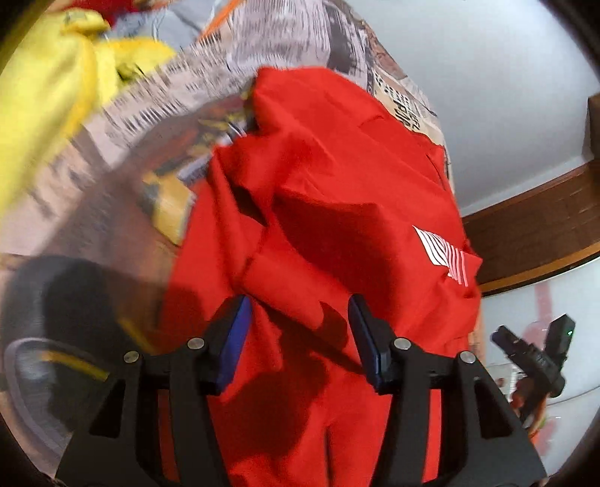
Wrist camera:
| nearer item, the spot at 332,224 vs the spot at 447,410 | The spot at 447,410 |
| the spot at 410,304 depth beyond the spot at 152,253 | 2.4 centimeters |
| the spot at 300,74 observed depth | 21.7 centimeters |
| the spot at 312,191 camera depth | 16.9 centimeters |
| camera-to-spot at 182,257 distance | 10.8 centimeters |
